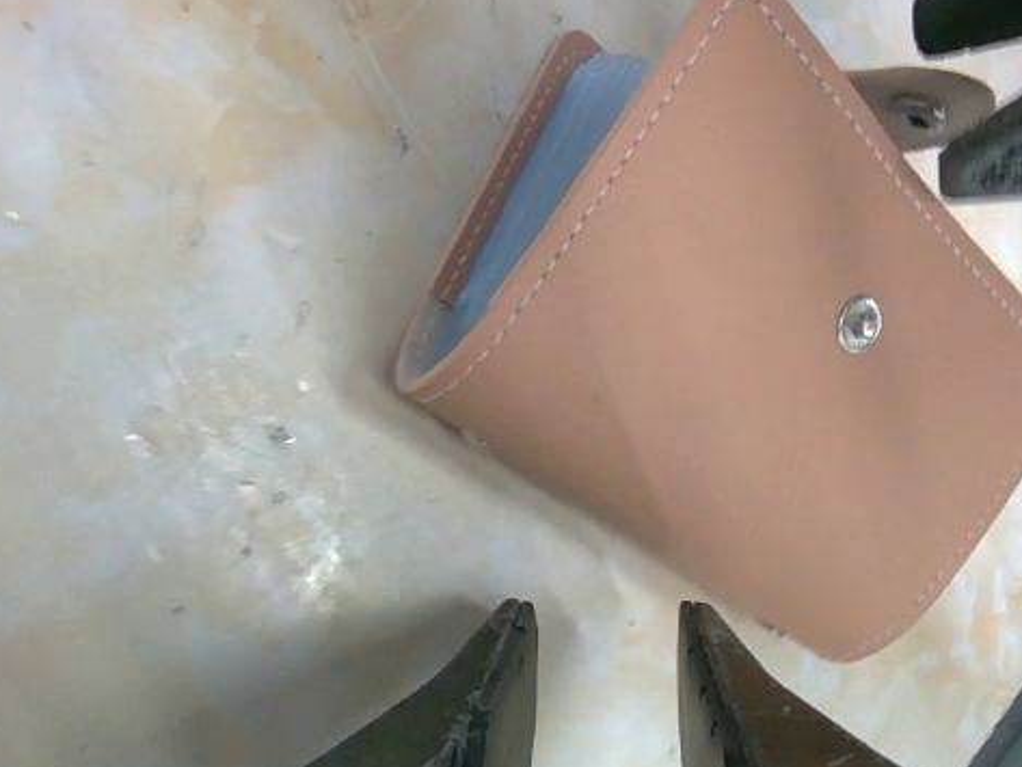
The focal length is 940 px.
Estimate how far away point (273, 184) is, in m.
0.133
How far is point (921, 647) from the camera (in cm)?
23.1
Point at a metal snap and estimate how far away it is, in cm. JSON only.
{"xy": [861, 320], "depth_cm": 14.9}
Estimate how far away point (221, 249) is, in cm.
12.9
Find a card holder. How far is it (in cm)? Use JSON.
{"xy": [727, 338], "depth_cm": 14.0}
